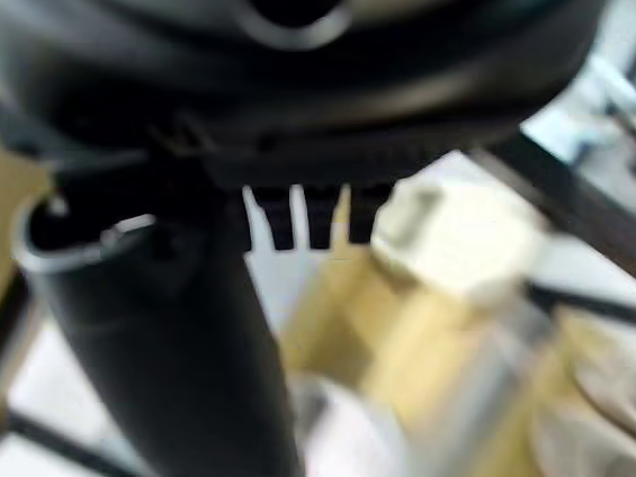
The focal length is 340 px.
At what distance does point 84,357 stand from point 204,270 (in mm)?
27

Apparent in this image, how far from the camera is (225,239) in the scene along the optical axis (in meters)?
0.067

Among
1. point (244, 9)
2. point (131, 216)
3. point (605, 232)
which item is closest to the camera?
point (244, 9)

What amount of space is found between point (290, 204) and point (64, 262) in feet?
0.221

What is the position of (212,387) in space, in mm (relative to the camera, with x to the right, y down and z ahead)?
(-22, 30, 67)

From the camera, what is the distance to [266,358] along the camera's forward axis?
2.97 inches

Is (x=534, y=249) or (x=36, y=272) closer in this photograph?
(x=36, y=272)

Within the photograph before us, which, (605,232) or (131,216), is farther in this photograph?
(605,232)

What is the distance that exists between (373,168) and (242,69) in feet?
0.100

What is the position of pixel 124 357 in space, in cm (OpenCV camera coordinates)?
(-3.6, 2.2, 6.1)

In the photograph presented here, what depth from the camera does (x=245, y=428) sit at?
73mm

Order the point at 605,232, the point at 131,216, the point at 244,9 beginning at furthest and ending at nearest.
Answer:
the point at 605,232, the point at 131,216, the point at 244,9

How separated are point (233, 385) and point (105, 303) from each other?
3.0 cm

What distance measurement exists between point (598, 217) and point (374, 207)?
20.8 centimetres

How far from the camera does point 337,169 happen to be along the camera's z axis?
0.066 meters

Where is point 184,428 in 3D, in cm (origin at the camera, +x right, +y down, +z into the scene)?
(-2.8, 3.9, 6.9)

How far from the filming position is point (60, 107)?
0.050 metres

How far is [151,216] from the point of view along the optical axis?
6.5 centimetres

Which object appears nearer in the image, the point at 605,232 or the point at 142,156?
the point at 142,156

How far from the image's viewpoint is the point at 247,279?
0.236 ft

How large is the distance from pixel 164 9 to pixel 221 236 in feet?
0.119

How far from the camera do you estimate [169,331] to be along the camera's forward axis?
6.1 centimetres

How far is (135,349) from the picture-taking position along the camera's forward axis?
0.061 meters
